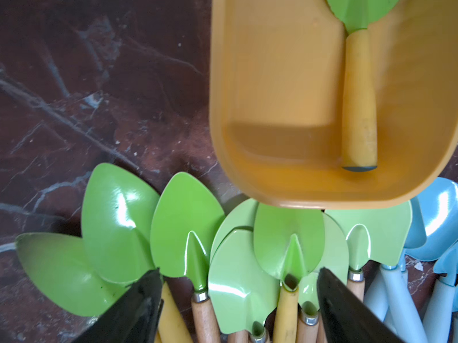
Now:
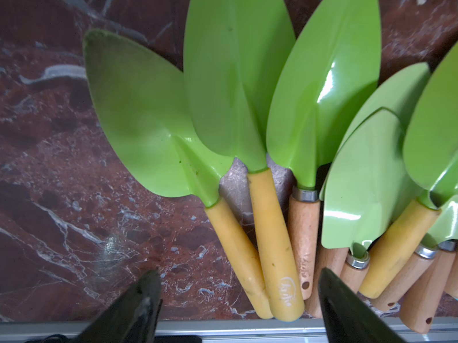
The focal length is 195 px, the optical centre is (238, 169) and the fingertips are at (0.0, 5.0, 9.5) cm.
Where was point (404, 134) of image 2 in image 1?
[253, 243]
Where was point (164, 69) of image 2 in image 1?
[73, 240]
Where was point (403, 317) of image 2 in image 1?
out of view
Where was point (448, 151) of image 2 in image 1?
[281, 252]
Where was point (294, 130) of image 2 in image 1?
[178, 252]
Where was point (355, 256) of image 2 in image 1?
[254, 335]
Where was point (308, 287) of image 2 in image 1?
out of view
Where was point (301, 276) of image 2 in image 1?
out of view
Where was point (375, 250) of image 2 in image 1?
[274, 325]
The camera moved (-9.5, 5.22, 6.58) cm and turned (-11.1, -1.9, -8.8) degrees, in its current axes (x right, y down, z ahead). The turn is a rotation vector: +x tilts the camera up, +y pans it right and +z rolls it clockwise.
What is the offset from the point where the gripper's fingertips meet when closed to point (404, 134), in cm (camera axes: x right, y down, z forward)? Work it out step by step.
In image 1: (253, 243)
Lens distortion: small
With the camera's turn undone = (253, 243) rotated by (11.1, 1.9, 8.8) degrees = (250, 204)
Shift in x = 250 - 404 = -154 px
Pixels from centre = 250 - 238 = 12 px
Depth = (focal length * move right - pixels from centre * move ahead) / shift = (195 * (-9.5) - 12 * 6.58) / (-154) = (-1852.5 - 78.96) / (-154) = -1931.46 / (-154) = 12.5 cm
Right of the camera ≈ 10.7 cm
Down from the camera ≈ -2.1 cm
From the fingertips = (right, down, depth) - fingertips = (10.7, -2.1, 12.5) - (0.0, 5.0, 9.5) = (10.7, -7.1, 3.0) cm
Between the fingers? no
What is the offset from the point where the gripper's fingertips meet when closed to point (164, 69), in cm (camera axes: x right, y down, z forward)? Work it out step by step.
In image 1: (73, 240)
Lens distortion: small, but non-square pixels can throw off triangulation
Estimated depth ≈ 10.8 cm
Right of the camera ≈ -4.1 cm
Down from the camera ≈ -5.2 cm
From the fingertips = (right, down, depth) - fingertips = (-4.1, -5.2, 10.8) - (0.0, 5.0, 9.5) = (-4.1, -10.2, 1.3) cm
Between the fingers? no
